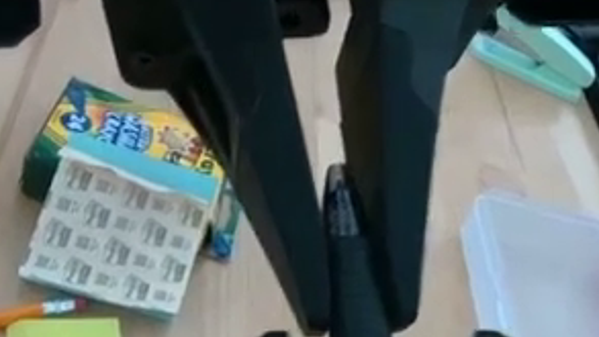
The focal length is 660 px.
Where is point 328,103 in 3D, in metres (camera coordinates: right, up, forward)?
(0.021, 0.047, 0.498)

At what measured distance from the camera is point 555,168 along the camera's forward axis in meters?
0.560

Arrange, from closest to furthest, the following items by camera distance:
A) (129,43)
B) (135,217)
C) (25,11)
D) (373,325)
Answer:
1. (373,325)
2. (129,43)
3. (25,11)
4. (135,217)

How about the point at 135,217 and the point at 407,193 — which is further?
the point at 135,217

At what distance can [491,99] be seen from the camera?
1.949ft

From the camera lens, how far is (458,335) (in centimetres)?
39.3

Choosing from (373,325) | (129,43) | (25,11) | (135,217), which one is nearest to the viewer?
(373,325)

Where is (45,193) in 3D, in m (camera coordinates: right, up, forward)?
(-0.129, -0.013, 0.341)

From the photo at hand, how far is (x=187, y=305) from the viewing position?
1.110ft

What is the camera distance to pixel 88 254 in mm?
317

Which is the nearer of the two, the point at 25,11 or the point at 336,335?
the point at 336,335

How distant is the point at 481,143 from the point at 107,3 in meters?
0.451

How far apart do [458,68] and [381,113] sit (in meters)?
0.513

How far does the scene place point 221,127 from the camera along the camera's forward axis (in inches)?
5.33

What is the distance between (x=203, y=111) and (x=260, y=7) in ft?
0.115

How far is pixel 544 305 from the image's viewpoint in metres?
0.435

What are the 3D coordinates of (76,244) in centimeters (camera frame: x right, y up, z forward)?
(-10.6, -3.7, 31.7)

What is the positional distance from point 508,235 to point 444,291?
0.230ft

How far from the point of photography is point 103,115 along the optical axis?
1.193ft

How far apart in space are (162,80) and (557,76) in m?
0.563

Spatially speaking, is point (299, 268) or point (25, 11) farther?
point (25, 11)

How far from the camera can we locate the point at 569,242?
0.461 meters

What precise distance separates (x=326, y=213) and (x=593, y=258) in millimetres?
406
